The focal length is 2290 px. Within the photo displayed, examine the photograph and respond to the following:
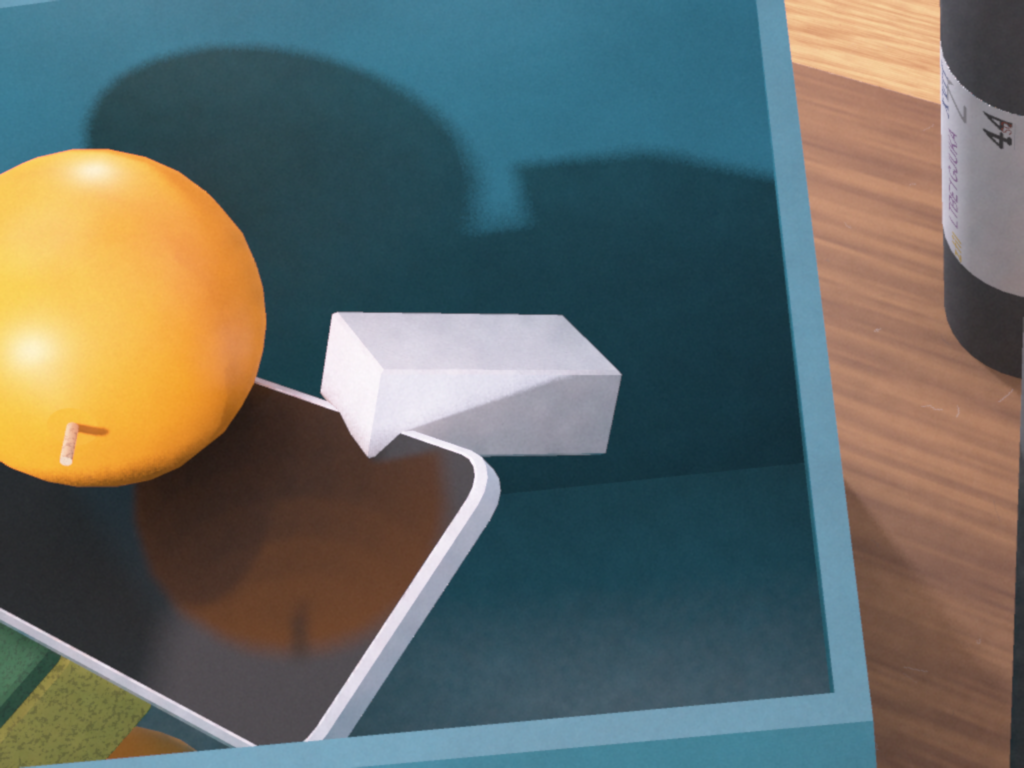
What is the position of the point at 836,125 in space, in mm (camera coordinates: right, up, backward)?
(105, 84, -741)

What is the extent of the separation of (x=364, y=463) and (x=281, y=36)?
10.4 centimetres

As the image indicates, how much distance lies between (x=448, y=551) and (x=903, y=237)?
11.73 inches

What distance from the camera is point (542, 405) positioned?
0.493 meters

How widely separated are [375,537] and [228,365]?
0.050 meters

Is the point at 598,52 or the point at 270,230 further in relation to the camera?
the point at 270,230

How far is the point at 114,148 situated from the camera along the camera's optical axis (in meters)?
0.548

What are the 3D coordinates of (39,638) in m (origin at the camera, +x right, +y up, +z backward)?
(-0.105, -0.057, -0.509)

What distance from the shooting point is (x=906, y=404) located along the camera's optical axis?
2.213 feet

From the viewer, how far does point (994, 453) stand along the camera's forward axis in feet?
2.165

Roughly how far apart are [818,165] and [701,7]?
0.226m

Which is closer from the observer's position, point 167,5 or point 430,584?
point 430,584

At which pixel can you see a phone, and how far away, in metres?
(248, 568), 0.483 metres

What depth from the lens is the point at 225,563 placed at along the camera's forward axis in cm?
48.8

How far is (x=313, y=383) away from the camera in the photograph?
0.628 meters

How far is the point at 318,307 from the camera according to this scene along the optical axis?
23.64 inches

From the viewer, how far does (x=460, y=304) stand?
60.0cm

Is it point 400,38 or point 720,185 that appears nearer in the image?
point 400,38
